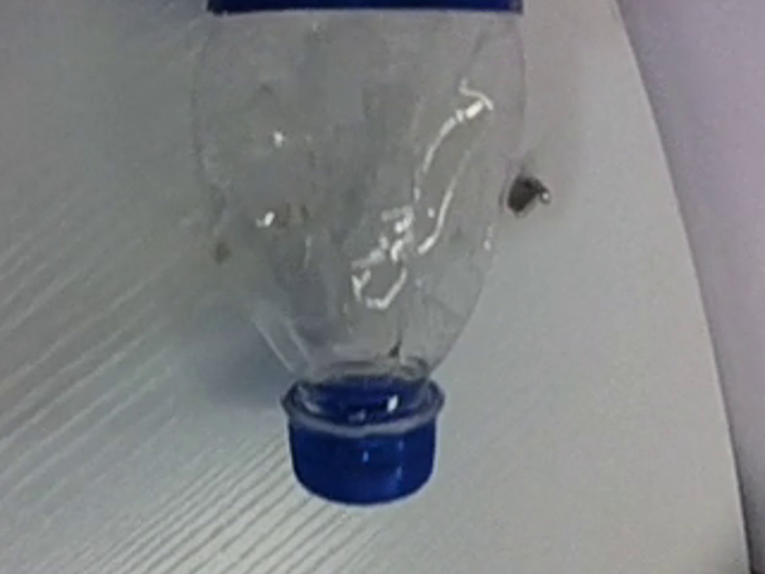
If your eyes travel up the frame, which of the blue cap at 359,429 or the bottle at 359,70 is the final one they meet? the bottle
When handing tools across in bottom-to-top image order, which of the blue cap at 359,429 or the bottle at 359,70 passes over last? the bottle
